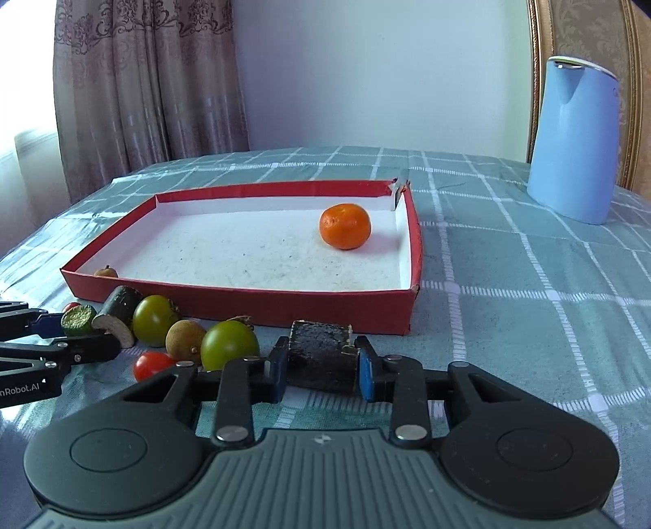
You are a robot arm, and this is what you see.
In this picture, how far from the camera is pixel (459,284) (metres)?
0.218 metres

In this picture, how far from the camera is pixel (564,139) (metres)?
0.289 metres

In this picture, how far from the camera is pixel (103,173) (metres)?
0.846 metres

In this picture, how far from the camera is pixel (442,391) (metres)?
0.083 metres

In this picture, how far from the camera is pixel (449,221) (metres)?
0.305 metres

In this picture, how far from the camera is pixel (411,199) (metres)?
0.273 metres

